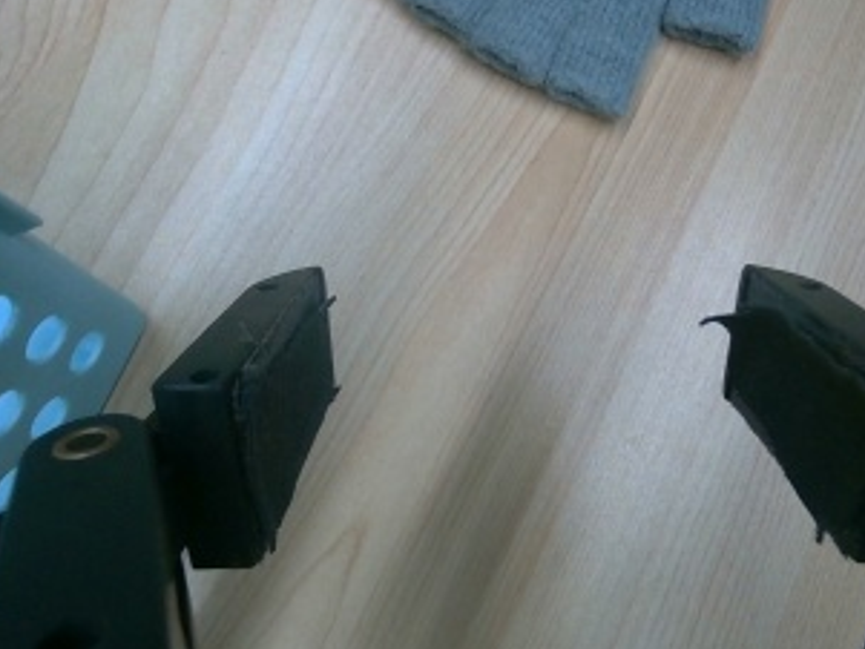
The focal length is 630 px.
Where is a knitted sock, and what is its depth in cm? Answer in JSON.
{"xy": [708, 27], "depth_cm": 18.1}
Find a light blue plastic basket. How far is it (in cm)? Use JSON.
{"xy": [10, 334], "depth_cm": 10.6}
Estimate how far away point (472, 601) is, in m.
0.148
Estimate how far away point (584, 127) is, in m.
0.179
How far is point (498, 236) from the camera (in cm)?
16.9
